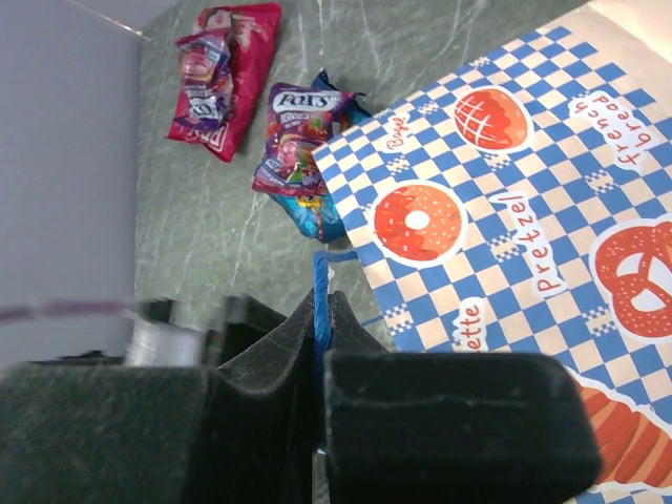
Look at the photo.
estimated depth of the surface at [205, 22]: 0.678 m.
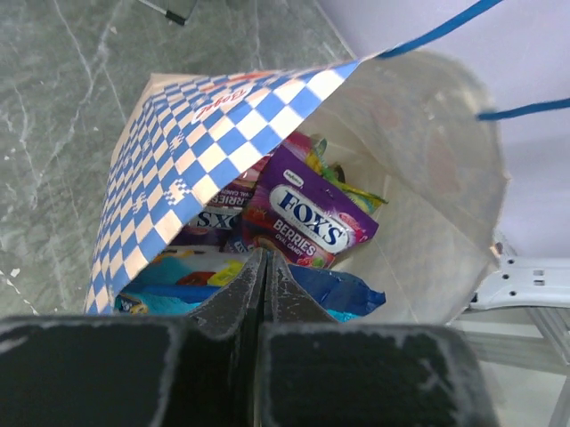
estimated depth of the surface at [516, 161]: 0.580 m.
